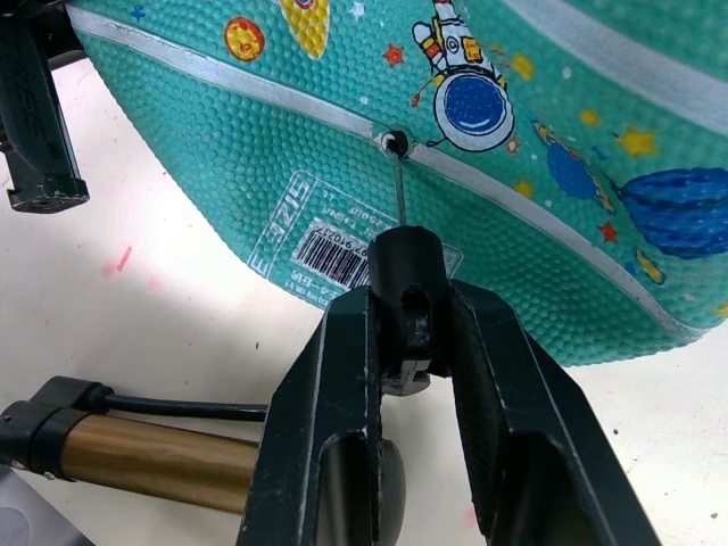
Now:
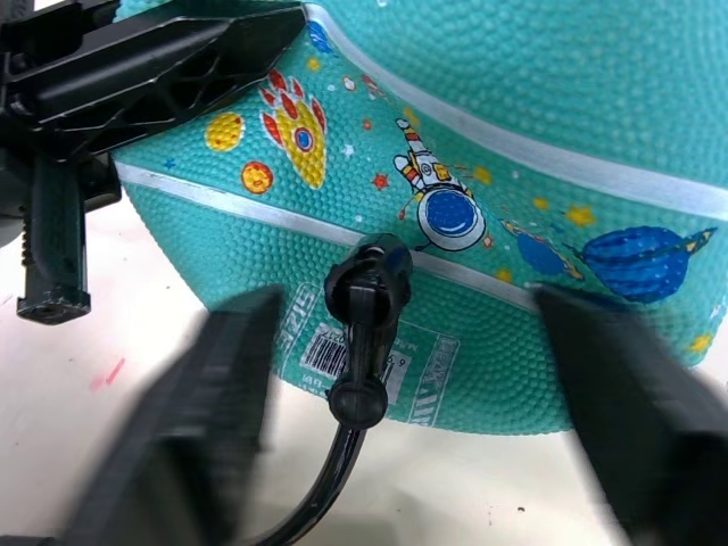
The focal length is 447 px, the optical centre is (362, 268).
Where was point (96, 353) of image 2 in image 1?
[102, 240]
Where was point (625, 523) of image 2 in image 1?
on the gripper
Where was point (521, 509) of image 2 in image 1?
hidden
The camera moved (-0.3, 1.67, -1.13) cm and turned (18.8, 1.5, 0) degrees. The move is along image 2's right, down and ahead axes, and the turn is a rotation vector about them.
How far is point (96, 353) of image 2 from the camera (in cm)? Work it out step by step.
In image 1: (102, 240)
Lens distortion: small
Without the rotation = (102, 240) rotated by (-18.8, -1.5, 0) degrees = (77, 390)
Parallax in y = 390 - 353 = 37 px
Pixels from centre = 390 - 268 = 122 px
Depth = (focal length · move down - pixels from centre · move ahead) / parallax = (447 · 1.67 - 122 · (-1.13)) / 37 = (746.49 - (-137.86)) / 37 = 884.35 / 37 = 23.9 cm
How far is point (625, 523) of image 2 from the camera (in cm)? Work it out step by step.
In image 1: it moves with the camera, so can't triangulate
Depth ≈ 7.2 cm
